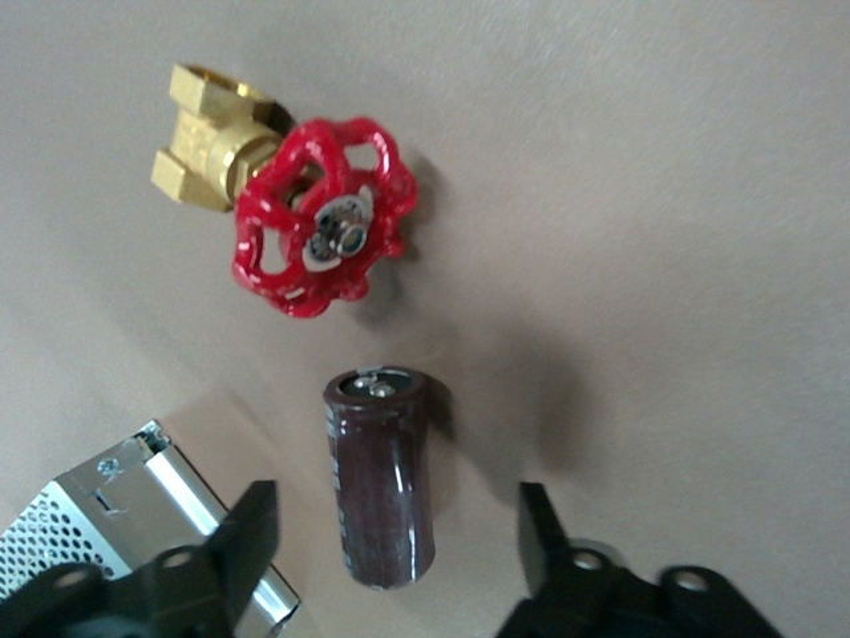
Q1. If I flick the brass valve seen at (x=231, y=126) sideways toward whichever left-or-right border of the image is closest, does it go right or left?
A1. left

Q2. Seen from the camera, which direction should I sweep my arm to get from the brass valve over to the dark brown capacitor: right or left?
A2. right

Q3. Using screen coordinates where y increases downward, is the dy needed to move a cursor from the brass valve to the dark brown capacitor positive or negative?
A3. positive

